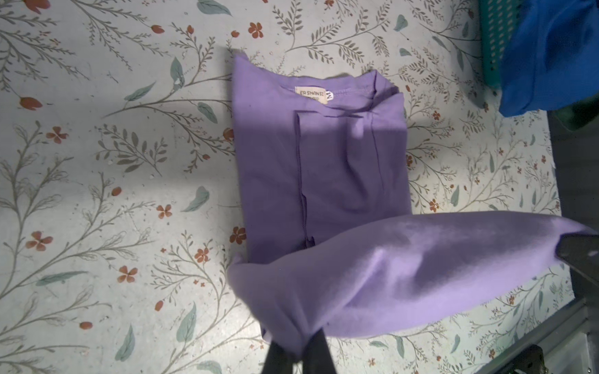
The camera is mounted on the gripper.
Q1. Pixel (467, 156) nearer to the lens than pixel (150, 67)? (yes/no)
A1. No

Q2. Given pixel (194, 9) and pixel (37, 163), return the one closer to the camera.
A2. Pixel (37, 163)

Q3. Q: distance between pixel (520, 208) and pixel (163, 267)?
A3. 57.2 centimeters

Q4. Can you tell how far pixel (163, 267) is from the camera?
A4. 19.9 centimeters

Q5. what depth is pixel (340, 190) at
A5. 26.8 centimeters

